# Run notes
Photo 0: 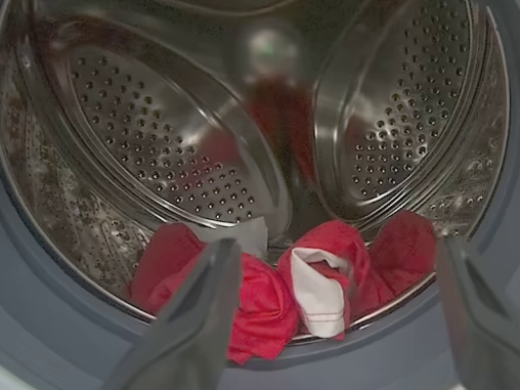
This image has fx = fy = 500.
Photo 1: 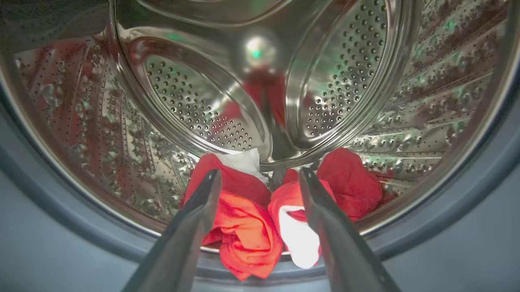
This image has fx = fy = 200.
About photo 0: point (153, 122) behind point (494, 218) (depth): 358 mm.
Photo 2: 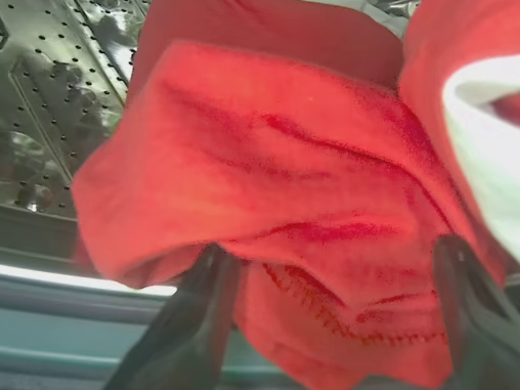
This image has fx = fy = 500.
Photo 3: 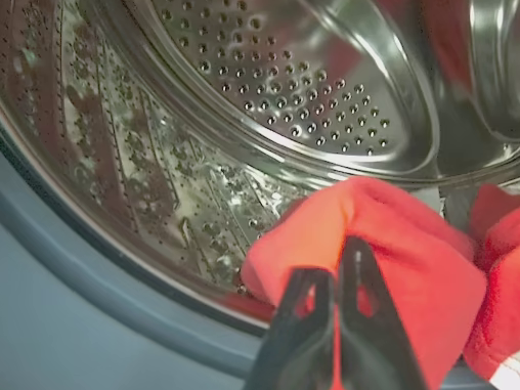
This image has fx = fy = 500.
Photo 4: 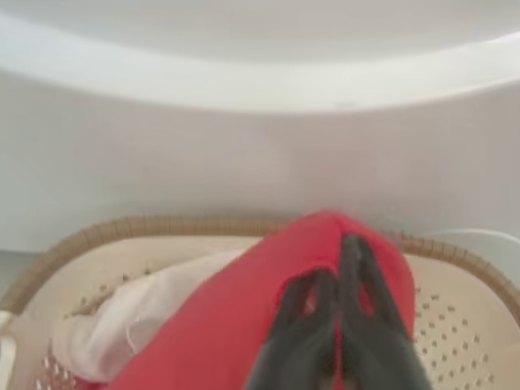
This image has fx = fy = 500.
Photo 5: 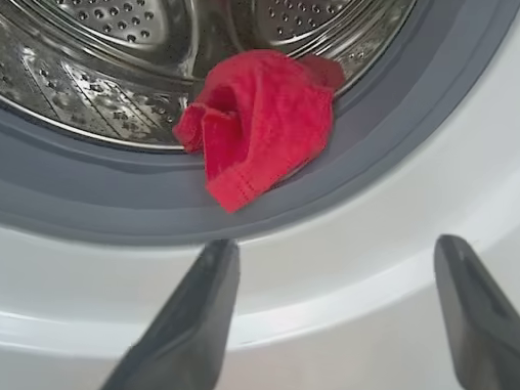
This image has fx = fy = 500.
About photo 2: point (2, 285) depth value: 139 mm.
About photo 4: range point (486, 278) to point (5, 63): 267 mm.
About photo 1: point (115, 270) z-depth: 162 mm.
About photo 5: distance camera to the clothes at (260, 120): 273 mm.
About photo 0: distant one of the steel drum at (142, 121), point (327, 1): The steel drum at (142, 121).
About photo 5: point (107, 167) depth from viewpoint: 329 mm.
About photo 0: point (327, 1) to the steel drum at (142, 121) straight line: 264 mm.
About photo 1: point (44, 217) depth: 146 mm.
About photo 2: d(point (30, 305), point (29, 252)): 15 mm.
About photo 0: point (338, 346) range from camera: 349 mm.
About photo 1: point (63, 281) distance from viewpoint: 134 mm.
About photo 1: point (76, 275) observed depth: 143 mm.
